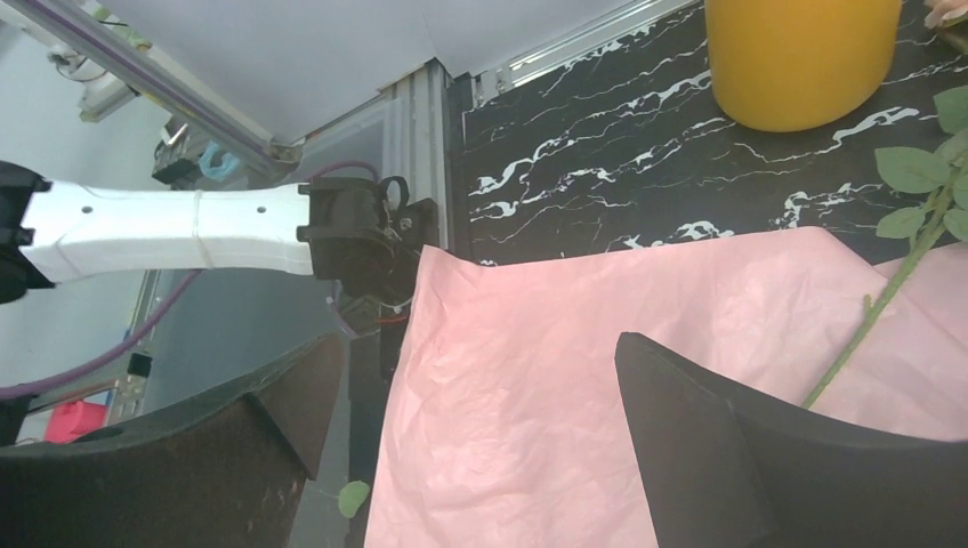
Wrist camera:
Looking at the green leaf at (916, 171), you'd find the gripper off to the left in this shot.
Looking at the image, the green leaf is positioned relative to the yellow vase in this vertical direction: down.
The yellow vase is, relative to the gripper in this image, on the right.
